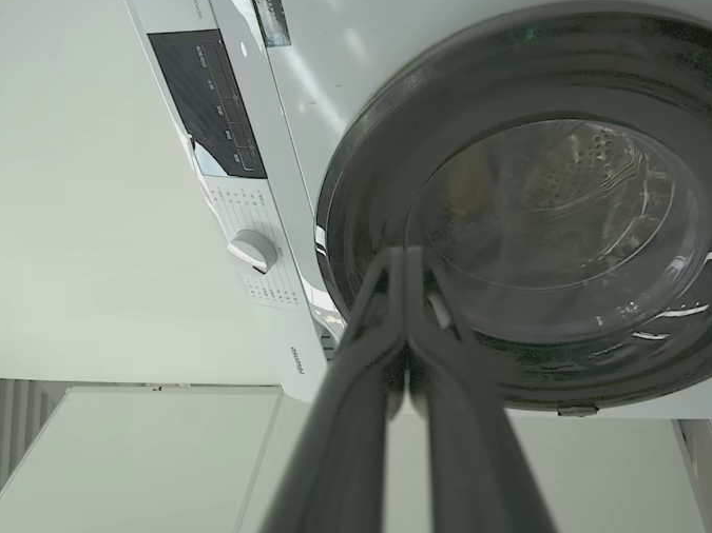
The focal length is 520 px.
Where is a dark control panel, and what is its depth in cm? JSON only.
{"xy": [207, 103], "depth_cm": 50.2}
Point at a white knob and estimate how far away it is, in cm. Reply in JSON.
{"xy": [251, 249], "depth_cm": 58.7}
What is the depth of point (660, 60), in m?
0.382
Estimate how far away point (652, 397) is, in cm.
62.6
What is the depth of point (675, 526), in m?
1.235
